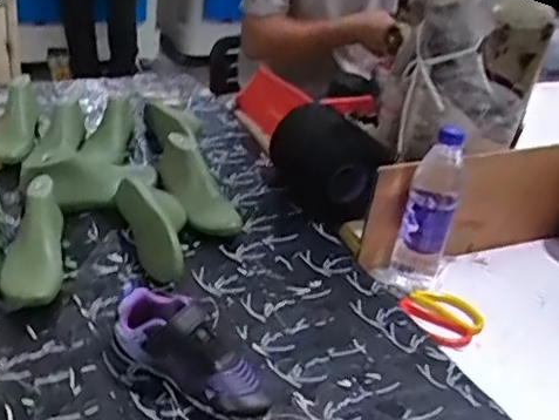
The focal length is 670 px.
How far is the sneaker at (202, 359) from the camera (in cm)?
69.3
